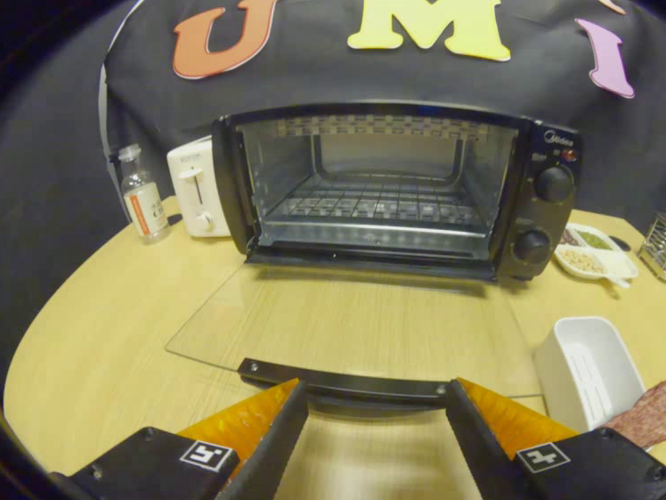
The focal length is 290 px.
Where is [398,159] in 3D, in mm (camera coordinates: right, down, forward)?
(101, -171, 440)

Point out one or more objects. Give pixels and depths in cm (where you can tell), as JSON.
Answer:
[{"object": "white toaster", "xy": [196, 184], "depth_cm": 35.2}, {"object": "toaster oven", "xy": [397, 189], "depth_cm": 43.3}, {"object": "small wire holder", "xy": [665, 245]}, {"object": "small clear bottle", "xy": [142, 193]}, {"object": "white rectangular tray", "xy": [587, 368], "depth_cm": 15.1}, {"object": "dark door handle", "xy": [348, 383], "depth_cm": 15.5}]

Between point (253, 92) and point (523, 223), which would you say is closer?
point (523, 223)

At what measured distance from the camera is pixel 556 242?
22.0cm

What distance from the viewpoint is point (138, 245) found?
442mm

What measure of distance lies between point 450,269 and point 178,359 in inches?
11.28

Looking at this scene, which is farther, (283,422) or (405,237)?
(405,237)

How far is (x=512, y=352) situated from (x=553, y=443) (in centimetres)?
16.7

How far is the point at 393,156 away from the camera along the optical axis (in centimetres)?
43.8

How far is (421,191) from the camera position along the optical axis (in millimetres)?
425

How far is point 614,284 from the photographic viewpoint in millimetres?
243

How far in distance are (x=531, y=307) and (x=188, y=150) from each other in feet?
1.562

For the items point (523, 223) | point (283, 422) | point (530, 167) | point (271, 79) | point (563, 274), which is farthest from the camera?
point (271, 79)

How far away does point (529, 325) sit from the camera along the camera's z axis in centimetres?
21.6

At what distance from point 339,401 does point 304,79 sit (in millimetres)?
651

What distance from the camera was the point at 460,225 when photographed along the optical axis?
0.316 metres

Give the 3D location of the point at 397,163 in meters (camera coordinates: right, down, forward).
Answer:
(0.100, -0.165, 0.444)

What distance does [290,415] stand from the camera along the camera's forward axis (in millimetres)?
108
